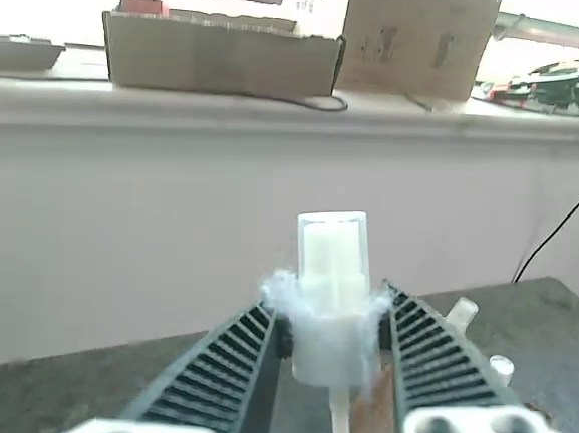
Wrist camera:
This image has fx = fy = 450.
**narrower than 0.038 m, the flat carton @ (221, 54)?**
Nope

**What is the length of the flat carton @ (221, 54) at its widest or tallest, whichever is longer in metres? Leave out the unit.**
0.177

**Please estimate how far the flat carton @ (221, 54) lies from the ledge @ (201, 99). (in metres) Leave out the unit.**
0.038

